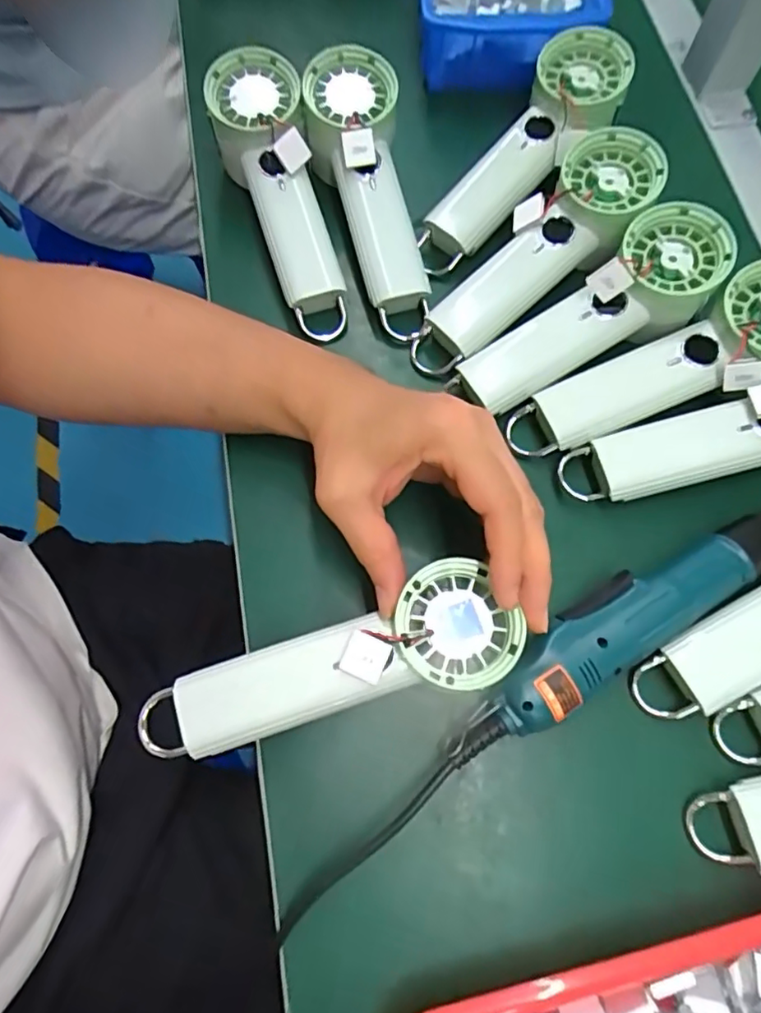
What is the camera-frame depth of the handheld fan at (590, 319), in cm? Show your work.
Edge pixels: (490, 412), (723, 217)
True size across the line of sight ≈ 18.6 cm
Apparent size = √((723 - 490)² + (412 - 217)²) = 304 px
Focal length ≈ 580 px
Depth = focal length × true size / apparent size = 580 × 18.6 / 304 = 35.5 cm
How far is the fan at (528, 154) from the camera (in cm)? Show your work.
Edge pixels: (609, 28), (436, 277)
True size across the line of sight ≈ 21.0 cm
Apparent size = √((609 - 436)² + (277 - 28)²) = 303 px
Depth = focal length × true size / apparent size = 580 × 21.0 / 303 = 40.2 cm
